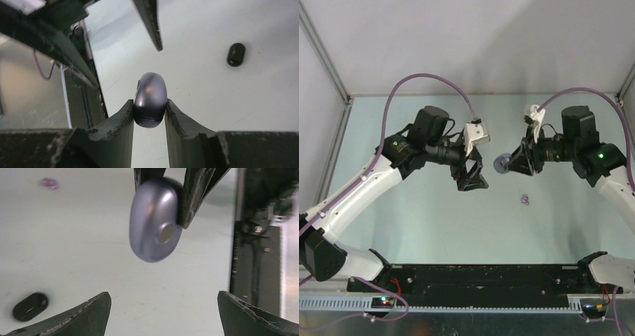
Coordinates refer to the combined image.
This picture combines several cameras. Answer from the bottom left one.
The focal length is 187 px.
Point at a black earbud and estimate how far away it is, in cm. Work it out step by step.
Location: (30, 306)
Endpoints: (24, 299), (36, 316)
Size in the image = √((36 - 24)² + (316 - 299)²) = 21 px
Actual size ≈ 3.9 cm
Distance from the camera = focal length · actual size / size in the image = 187 · 3.9 / 21 = 34.7 cm
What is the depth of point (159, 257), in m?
0.143
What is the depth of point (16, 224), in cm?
39.5
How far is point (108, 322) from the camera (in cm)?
37.9
